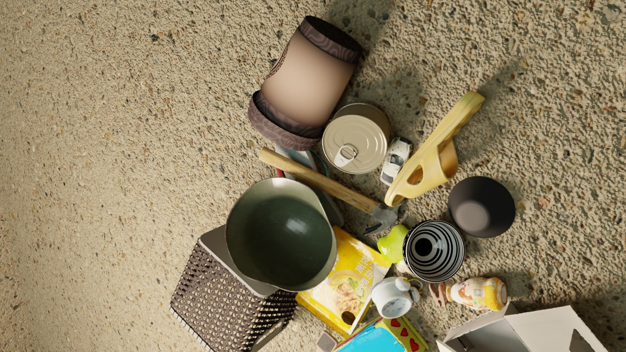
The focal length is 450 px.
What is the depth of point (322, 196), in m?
1.019
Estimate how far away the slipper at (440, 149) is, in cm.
82.1
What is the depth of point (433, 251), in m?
0.856
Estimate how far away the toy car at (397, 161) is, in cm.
91.1
